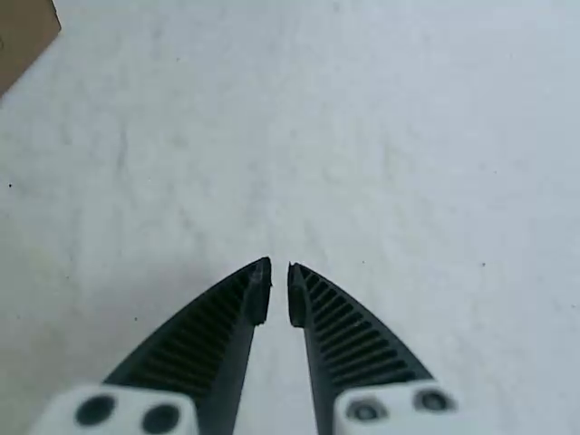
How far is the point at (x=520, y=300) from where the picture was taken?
Approximately 8.2 inches
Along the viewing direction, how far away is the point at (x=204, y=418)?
Approximately 3.1 inches
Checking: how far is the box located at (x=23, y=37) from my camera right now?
Approximately 8.3 inches
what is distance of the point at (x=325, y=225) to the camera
Approximately 8.2 inches
